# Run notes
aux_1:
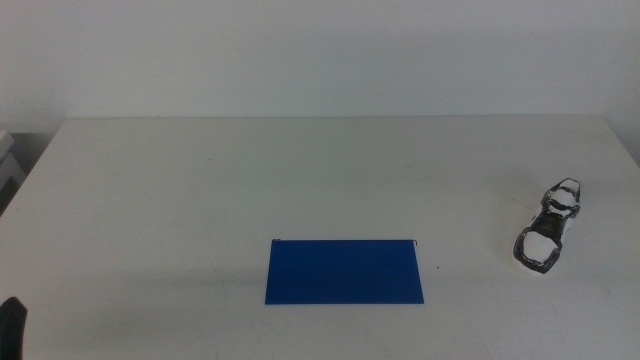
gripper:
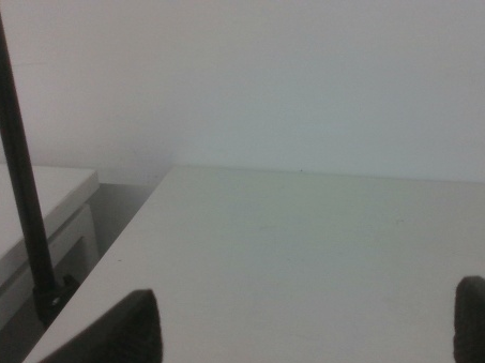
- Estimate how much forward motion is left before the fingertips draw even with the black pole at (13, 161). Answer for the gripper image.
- 12.4 inches
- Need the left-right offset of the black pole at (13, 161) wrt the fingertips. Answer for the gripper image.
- 10.0 inches left
